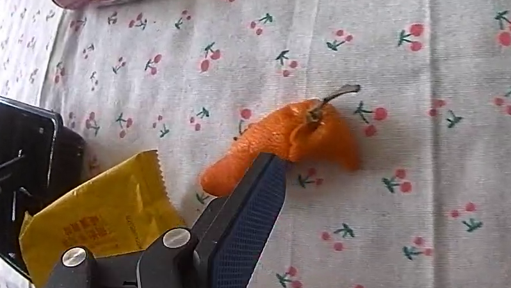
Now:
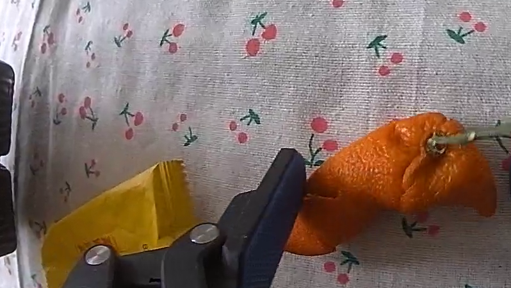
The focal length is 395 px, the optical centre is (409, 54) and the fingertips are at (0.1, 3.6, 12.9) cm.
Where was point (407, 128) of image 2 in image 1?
[297, 107]
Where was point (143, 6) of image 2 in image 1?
[132, 44]
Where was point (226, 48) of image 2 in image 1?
[188, 68]
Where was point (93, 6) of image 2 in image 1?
[96, 46]
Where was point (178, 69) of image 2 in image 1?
[157, 85]
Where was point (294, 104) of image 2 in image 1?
[230, 101]
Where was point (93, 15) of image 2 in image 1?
[96, 52]
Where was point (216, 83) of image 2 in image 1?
[182, 92]
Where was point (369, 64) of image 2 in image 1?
[277, 70]
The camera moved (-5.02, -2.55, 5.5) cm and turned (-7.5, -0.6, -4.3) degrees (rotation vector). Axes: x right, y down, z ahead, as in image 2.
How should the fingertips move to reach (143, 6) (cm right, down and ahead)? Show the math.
Match in image 1: (132, 44)
Lens distortion: noticeable, but triangulation still works here
Without the rotation = (132, 44) rotated by (7.5, 0.6, 4.3) degrees = (137, -29)
Disparity in y = -29 - 6 = -35 px
Pixels from centre = -29 - 54 = -83 px
Depth = (focal length · move down - pixels from centre · move ahead) / disparity = (395 · (-2.55) - (-83) · 5.5) / (-35) = (-1007.25 - (-456.5)) / (-35) = -550.75 / (-35) = 15.7 cm
Right of the camera ≈ -12.7 cm
Down from the camera ≈ -2.3 cm
Offset = (right, down, depth) - fingertips = (-12.7, -2.3, 15.7) - (0.1, 3.6, 12.9) = (-12.8, -5.9, 2.8) cm
If I closed now, would that point be between the fingertips? no
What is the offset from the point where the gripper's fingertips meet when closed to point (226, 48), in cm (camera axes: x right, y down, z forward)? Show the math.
Match in image 1: (188, 68)
Lens distortion: noticeable, but triangulation still works here
Without the rotation = (188, 68) rotated by (7.5, 0.6, 4.3) degrees = (193, 0)
Disparity in y = 0 - 48 = -48 px
Pixels from centre = 0 - 54 = -54 px
Depth = (focal length · move down - pixels from centre · move ahead) / disparity = (395 · (-2.55) - (-54) · 5.5) / (-48) = (-1007.25 - (-297)) / (-48) = -710.25 / (-48) = 14.8 cm
Right of the camera ≈ -7.4 cm
Down from the camera ≈ -0.3 cm
Offset = (right, down, depth) - fingertips = (-7.4, -0.3, 14.8) - (0.1, 3.6, 12.9) = (-7.5, -3.9, 1.9) cm
If I closed now, would that point be between the fingertips? no
